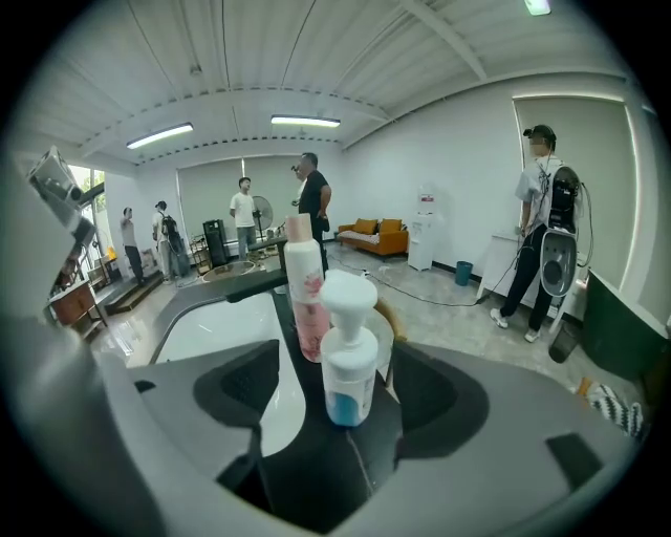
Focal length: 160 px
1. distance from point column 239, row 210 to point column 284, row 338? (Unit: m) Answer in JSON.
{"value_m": 3.0}
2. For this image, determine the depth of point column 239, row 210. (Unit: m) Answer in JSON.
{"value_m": 2.5}
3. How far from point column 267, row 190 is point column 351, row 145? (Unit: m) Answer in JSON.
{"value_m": 2.5}
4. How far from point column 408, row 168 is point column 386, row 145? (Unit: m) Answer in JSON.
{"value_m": 0.8}
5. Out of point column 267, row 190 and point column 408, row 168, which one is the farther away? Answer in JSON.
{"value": "point column 267, row 190"}
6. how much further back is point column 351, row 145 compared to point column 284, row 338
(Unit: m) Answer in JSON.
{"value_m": 3.3}
